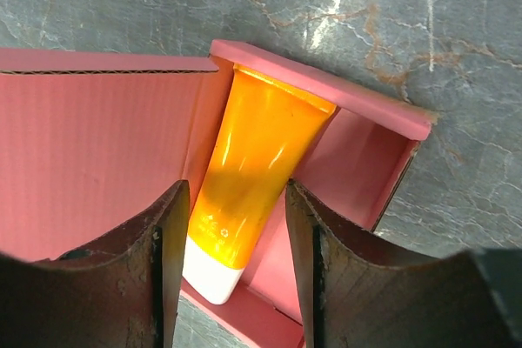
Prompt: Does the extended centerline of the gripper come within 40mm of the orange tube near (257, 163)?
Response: Yep.

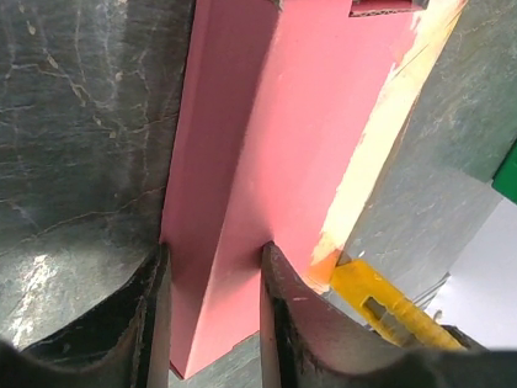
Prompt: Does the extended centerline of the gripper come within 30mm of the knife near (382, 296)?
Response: Nope.

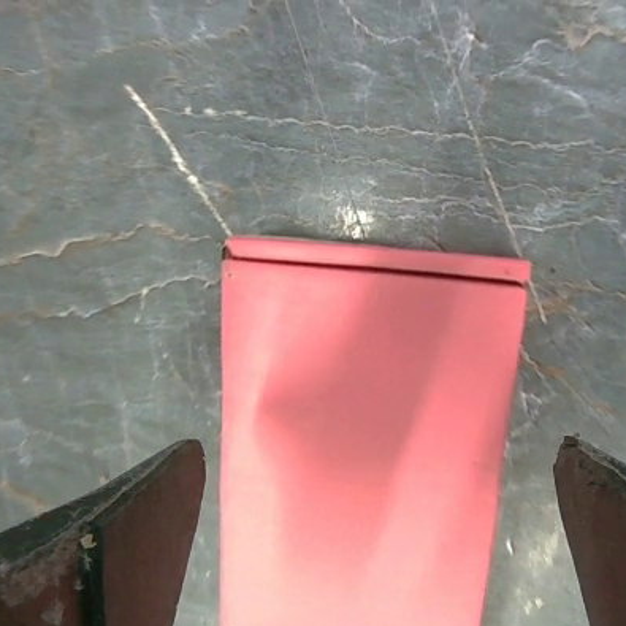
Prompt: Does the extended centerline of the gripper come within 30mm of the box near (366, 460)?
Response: Yep.

